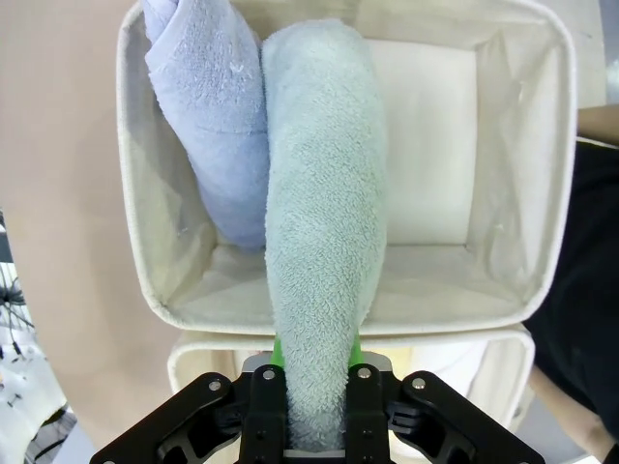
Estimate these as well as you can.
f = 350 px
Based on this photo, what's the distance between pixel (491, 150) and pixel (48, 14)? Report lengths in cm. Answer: approximately 49.8 centimetres
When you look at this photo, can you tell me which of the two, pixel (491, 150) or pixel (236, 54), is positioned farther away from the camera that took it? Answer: pixel (491, 150)
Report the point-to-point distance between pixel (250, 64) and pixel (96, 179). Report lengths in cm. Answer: approximately 25.4 centimetres
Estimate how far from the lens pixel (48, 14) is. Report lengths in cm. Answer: approximately 26.4 centimetres
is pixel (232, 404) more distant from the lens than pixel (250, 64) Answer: no
